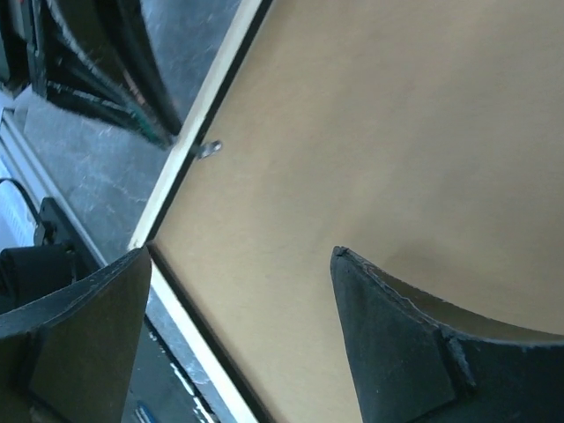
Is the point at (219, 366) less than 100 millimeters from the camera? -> No.
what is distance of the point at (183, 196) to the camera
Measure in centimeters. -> About 26.8 centimeters.
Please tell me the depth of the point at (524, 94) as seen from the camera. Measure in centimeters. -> About 15.6 centimeters.
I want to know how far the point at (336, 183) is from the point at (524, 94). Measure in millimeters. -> About 87 millimeters.
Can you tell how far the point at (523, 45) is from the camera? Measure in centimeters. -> About 15.6 centimeters.
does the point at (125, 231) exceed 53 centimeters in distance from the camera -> No.
